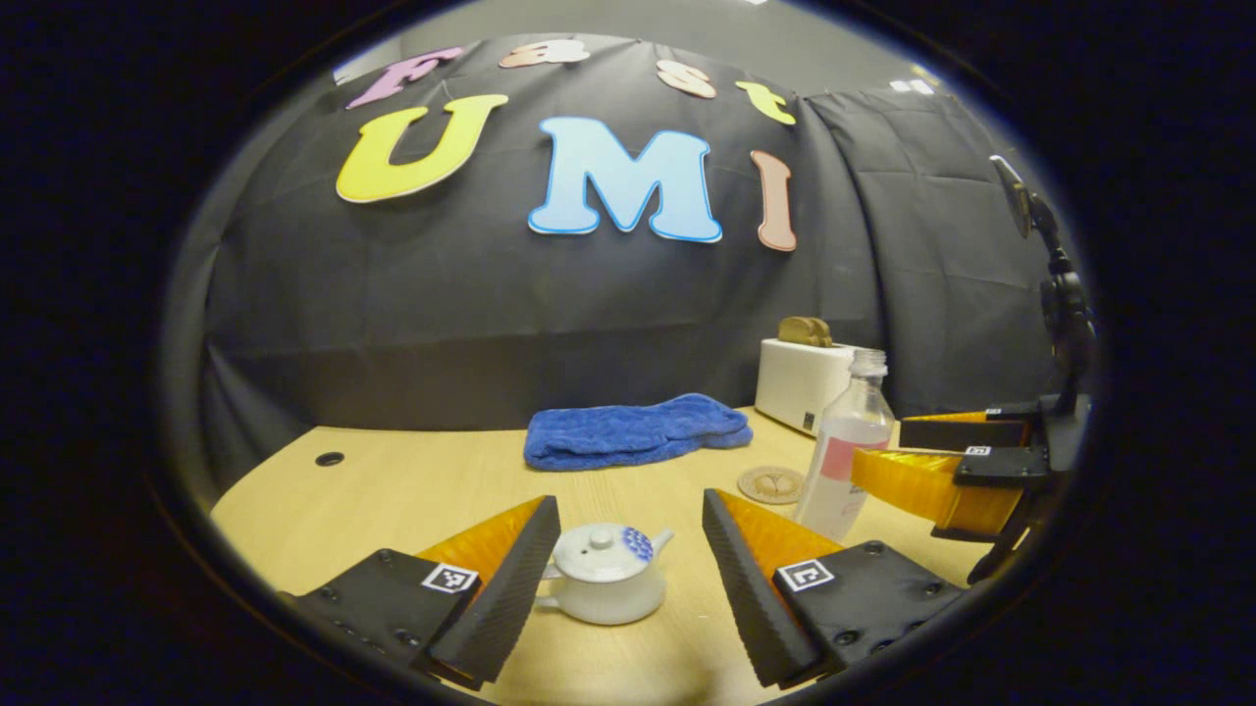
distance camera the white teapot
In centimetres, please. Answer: 13.5
